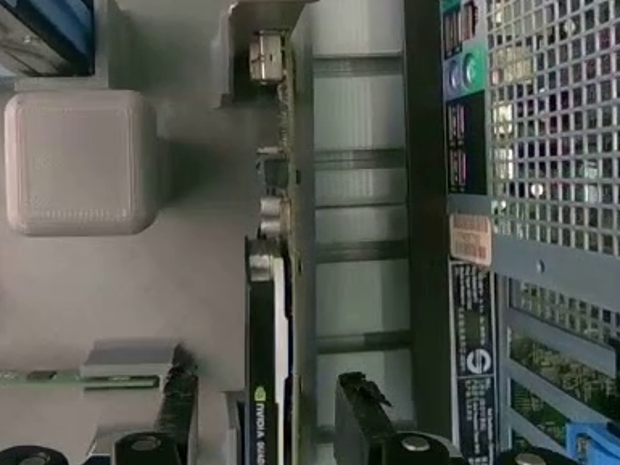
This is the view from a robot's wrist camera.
Across, is the grey block at (82, 163) bigger than 2 inches? Reply YES or NO.

NO

Who is nearer to the camera, the grey block at (82, 163) or the gpu at (268, 292)?

The grey block is closer.

